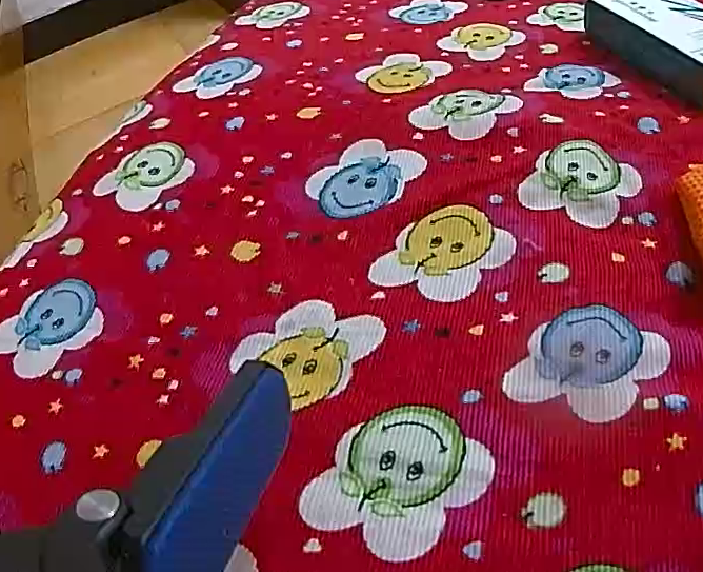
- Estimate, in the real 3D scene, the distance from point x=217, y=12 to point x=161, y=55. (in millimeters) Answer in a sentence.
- The Euclidean distance from point x=217, y=12 to point x=161, y=55 measures 268 mm.
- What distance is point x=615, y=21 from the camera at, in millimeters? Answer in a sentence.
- Seen from the camera, point x=615, y=21 lies at a depth of 250 mm.
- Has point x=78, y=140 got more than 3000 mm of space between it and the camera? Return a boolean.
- False
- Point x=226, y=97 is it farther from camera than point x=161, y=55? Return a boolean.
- False
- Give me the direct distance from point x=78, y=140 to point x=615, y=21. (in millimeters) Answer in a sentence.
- Point x=78, y=140 and point x=615, y=21 are 1440 mm apart.
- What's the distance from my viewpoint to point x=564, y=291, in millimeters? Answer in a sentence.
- Measured from the camera, point x=564, y=291 is 170 mm away.
